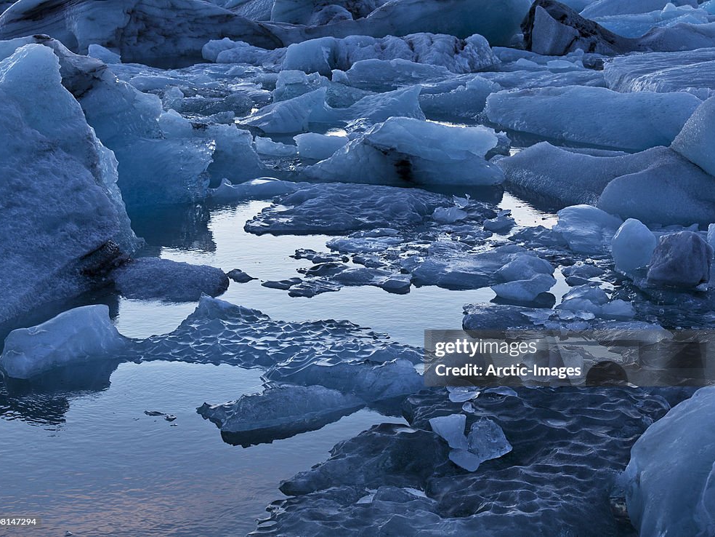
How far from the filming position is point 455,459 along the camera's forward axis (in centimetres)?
206

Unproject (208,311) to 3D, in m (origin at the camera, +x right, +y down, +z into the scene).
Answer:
(-0.50, 0.14, 2.91)

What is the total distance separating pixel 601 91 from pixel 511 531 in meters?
5.56

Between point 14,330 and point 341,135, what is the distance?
4.44m

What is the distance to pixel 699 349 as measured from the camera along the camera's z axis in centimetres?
277

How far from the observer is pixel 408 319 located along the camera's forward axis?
2.98 meters

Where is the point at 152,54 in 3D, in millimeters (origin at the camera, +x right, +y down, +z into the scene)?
(-2946, -3061, 12543)

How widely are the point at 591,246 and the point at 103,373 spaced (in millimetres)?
2224

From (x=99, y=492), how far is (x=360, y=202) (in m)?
2.92

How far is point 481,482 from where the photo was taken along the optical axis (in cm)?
195

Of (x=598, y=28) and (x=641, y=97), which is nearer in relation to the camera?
(x=641, y=97)

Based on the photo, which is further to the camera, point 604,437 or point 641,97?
point 641,97

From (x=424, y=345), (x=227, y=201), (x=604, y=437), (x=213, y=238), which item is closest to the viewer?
(x=604, y=437)

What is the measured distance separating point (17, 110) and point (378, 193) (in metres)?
1.99

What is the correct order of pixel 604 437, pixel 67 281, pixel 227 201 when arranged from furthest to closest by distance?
pixel 227 201 → pixel 67 281 → pixel 604 437

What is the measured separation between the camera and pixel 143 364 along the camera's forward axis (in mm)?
2590

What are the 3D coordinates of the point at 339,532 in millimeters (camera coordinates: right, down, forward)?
(-35, 526, 1743)

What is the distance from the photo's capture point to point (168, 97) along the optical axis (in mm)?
7934

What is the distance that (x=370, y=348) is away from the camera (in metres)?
2.66

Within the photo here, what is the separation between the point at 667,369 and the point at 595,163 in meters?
2.49

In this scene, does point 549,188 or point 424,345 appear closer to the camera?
point 424,345

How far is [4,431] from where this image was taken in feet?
7.13

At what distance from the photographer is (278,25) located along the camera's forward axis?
13.7 m
